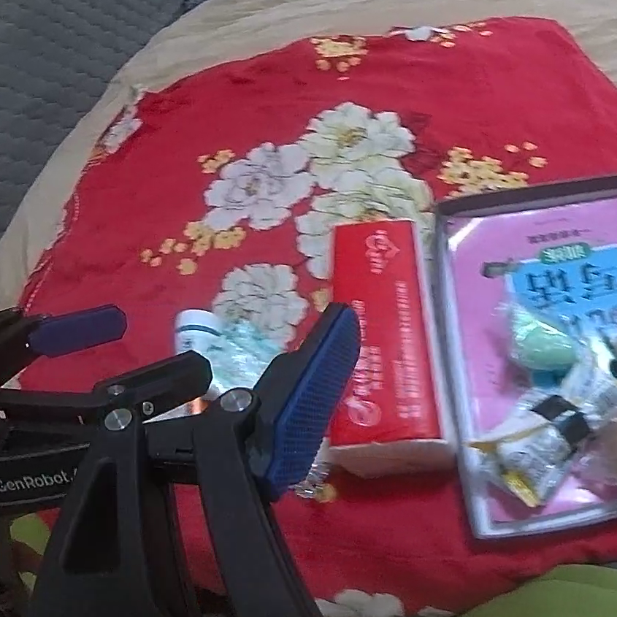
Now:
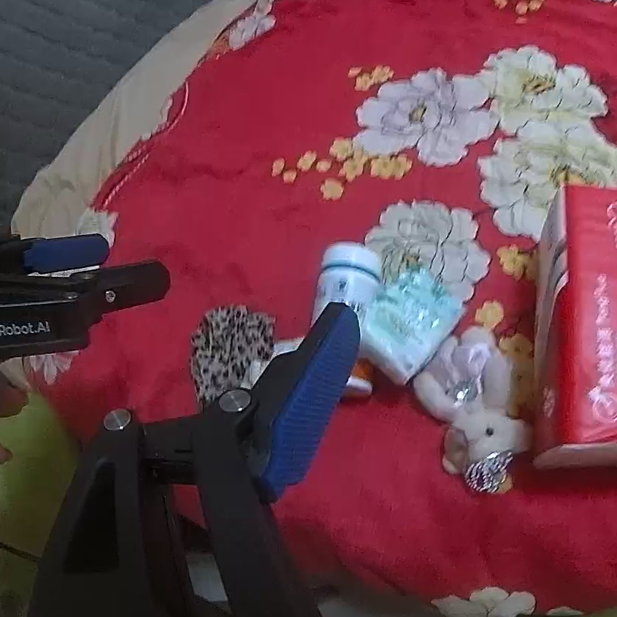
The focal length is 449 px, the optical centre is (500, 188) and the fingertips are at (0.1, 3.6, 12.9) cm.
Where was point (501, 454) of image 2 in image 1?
[319, 466]
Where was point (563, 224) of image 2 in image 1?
[332, 262]
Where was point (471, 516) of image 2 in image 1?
[308, 523]
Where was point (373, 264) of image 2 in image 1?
[212, 323]
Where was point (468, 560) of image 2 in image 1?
[320, 564]
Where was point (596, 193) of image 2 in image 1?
[359, 228]
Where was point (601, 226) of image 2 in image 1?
[360, 258]
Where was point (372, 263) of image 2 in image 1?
[211, 322]
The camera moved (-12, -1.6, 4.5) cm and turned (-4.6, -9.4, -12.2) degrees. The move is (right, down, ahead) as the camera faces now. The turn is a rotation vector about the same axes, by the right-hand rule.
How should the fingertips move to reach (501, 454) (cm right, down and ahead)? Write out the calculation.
In image 1: (319, 466)
Lens distortion: too large to triangulate
Depth by eye ≈ 23.6 cm
Right of the camera ≈ 0.1 cm
Down from the camera ≈ 16.0 cm
From the fingertips = (right, down, depth) - fingertips = (0.1, 16.0, 23.6) - (0.1, 3.6, 12.9) = (0.0, 12.4, 10.7) cm
Between the fingers? no
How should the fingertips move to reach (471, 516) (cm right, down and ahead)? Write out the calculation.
In image 1: (308, 523)
Lens distortion: too large to triangulate
Depth by eye ≈ 22.4 cm
Right of the camera ≈ -1.8 cm
Down from the camera ≈ 20.4 cm
From the fingertips = (right, down, depth) - fingertips = (-1.8, 20.4, 22.4) - (0.1, 3.6, 12.9) = (-1.9, 16.8, 9.5) cm
Between the fingers? no
